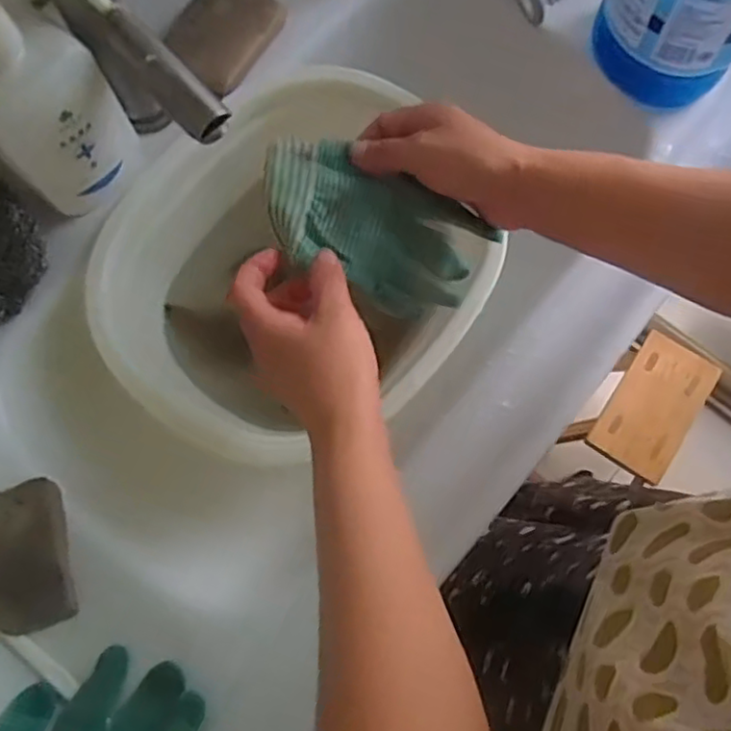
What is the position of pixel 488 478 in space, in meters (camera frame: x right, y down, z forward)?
(0.084, 0.077, 0.429)

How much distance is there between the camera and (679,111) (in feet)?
1.71

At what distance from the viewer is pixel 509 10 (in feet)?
1.79

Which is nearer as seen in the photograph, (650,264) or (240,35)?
(650,264)

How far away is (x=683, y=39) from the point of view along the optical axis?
0.45 meters

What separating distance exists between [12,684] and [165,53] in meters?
0.41

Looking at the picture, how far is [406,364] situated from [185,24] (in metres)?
0.33

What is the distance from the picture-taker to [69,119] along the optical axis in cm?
42.6

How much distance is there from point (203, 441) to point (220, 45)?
32.0 centimetres

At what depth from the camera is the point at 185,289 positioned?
562mm

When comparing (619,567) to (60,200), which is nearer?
(619,567)

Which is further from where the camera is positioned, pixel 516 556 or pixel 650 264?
pixel 516 556

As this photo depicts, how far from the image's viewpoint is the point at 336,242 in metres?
0.40

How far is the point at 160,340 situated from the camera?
526 mm

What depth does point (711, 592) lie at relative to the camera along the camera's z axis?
0.25 m

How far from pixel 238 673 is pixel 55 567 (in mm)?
143

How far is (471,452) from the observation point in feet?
1.45

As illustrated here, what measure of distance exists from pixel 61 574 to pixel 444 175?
360mm

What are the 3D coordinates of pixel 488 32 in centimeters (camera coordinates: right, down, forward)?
(10.6, -28.5, 54.9)

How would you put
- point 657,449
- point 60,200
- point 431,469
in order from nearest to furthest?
point 431,469, point 60,200, point 657,449

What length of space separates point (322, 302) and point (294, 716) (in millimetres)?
249

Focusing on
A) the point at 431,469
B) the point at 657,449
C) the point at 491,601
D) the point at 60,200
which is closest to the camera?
the point at 431,469

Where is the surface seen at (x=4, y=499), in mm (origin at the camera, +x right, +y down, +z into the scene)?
(-243, 91, 440)
